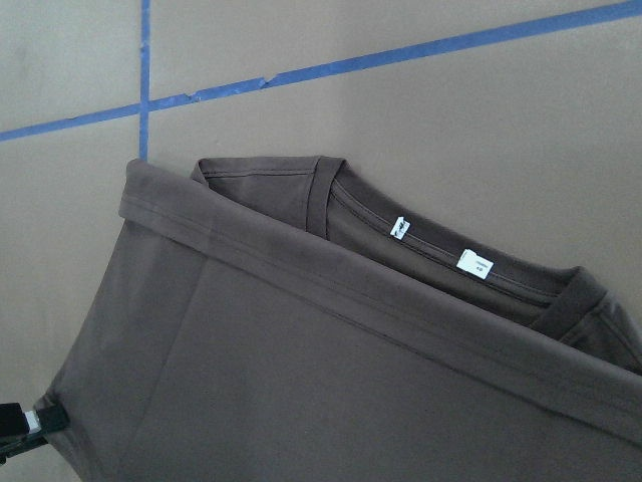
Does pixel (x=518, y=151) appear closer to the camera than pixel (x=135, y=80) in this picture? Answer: Yep
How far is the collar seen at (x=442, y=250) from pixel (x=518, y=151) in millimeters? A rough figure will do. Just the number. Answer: 78
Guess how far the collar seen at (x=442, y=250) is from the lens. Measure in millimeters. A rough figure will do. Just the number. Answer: 305
